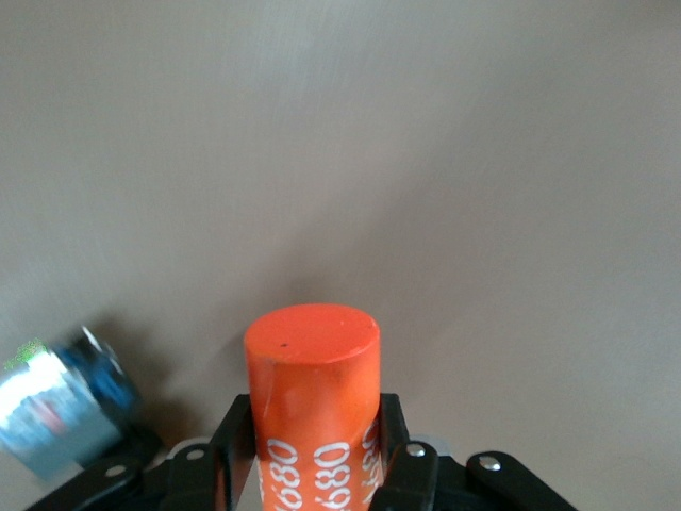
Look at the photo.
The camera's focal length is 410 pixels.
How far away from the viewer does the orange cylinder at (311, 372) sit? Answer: About 11.9 cm
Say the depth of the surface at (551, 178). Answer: About 20.5 cm
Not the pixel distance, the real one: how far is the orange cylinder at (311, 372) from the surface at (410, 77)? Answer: About 13.3 cm
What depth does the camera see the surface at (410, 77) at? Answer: About 18.0 cm
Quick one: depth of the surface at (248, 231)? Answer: About 17.6 cm
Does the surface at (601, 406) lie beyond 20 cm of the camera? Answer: Yep
